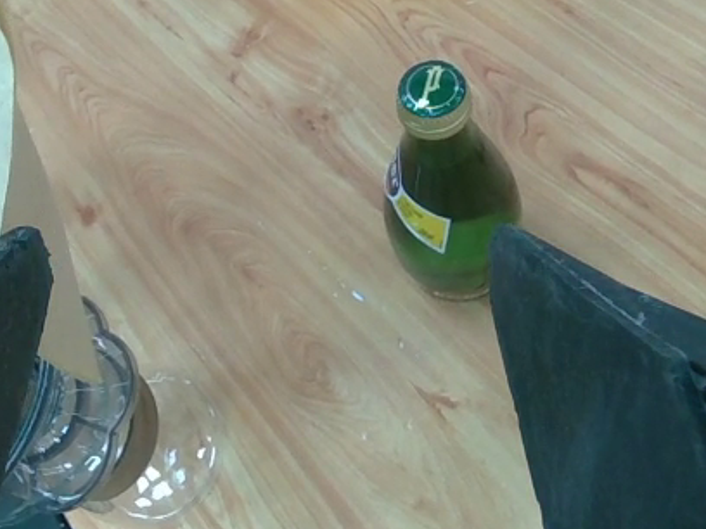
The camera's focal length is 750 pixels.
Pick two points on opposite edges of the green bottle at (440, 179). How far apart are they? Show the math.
Physical span ≈ 5.9 cm
Endpoints: (386, 177), (514, 184)
Apparent span = √((514 - 386)² + (184 - 177)²) = 128 px
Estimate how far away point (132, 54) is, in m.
0.57
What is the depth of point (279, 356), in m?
0.44
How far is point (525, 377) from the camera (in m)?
0.13
